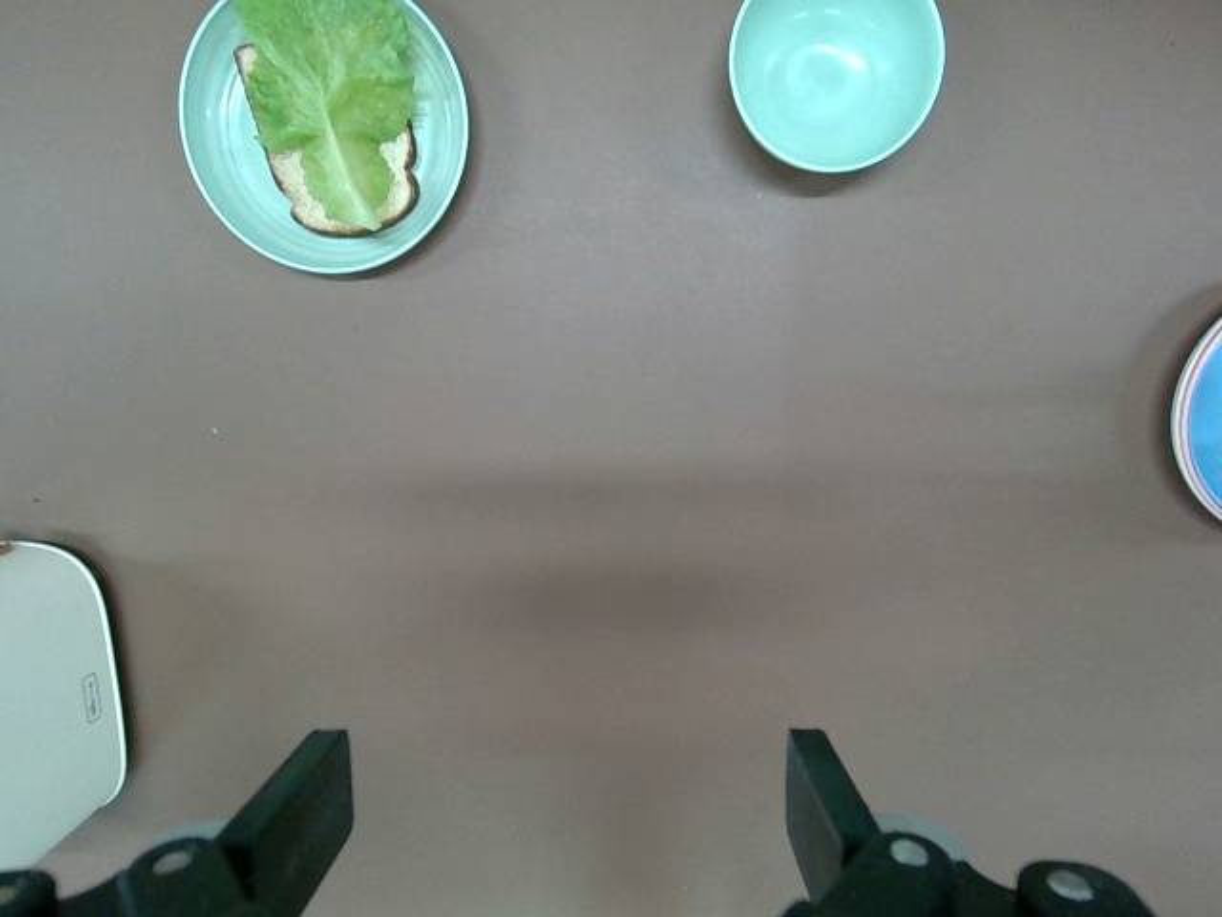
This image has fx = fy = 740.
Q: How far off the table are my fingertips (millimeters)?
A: 409
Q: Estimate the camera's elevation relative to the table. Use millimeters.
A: 560
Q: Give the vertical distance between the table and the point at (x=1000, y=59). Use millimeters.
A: 0
